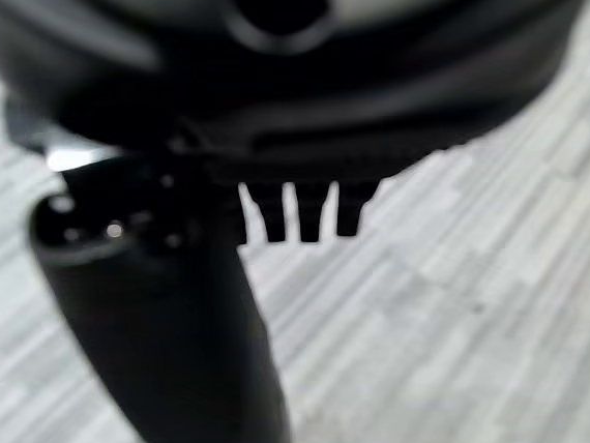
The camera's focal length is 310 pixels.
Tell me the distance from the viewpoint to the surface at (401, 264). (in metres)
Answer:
The surface at (401, 264) sits about 0.812 m away.
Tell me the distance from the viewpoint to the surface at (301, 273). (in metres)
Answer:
The surface at (301, 273) sits about 0.820 m away.
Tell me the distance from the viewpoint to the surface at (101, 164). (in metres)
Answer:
The surface at (101, 164) sits about 0.057 m away.
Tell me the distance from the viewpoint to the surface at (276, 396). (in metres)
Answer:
The surface at (276, 396) sits about 0.087 m away.
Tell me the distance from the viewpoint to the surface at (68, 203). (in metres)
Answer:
The surface at (68, 203) sits about 0.058 m away.
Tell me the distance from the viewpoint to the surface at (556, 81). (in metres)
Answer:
The surface at (556, 81) sits about 1.028 m away.
